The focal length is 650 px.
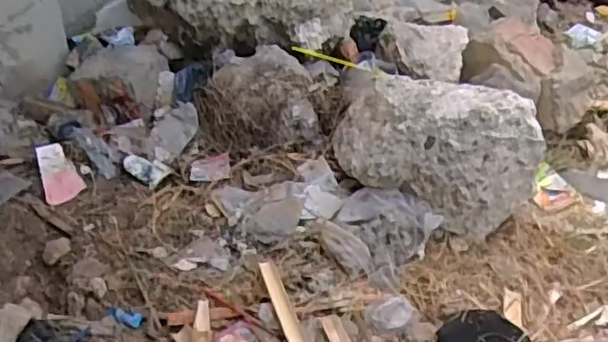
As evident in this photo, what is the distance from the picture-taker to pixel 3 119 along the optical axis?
125.8 cm

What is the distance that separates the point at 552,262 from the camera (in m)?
1.07

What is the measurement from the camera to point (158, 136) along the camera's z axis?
1.26 meters

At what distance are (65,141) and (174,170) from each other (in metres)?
0.21

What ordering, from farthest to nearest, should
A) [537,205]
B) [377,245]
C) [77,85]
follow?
[77,85], [537,205], [377,245]

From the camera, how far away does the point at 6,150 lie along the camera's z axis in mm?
1189

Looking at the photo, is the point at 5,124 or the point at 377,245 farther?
the point at 5,124

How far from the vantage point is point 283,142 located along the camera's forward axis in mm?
1198

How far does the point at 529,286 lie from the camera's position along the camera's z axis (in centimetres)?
103.2

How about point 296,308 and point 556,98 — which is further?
point 556,98

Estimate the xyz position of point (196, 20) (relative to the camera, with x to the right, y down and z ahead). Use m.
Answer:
(-0.213, -0.299, 1.282)

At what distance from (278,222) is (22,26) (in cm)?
66.1

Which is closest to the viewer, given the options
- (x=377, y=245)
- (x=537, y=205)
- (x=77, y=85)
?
(x=377, y=245)

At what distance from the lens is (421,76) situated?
4.332 ft

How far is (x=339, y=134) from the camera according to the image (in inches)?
47.37

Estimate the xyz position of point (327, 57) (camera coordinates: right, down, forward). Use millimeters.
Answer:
(48, -233, 1327)

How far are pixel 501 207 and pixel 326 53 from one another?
48.4cm

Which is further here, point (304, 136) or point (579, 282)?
point (304, 136)

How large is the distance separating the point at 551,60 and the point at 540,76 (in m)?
0.06

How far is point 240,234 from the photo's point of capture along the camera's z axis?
1.08m

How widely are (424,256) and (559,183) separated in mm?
327

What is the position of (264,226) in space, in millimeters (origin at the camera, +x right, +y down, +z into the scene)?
(-67, 94, 1093)

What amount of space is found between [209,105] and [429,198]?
1.518 ft
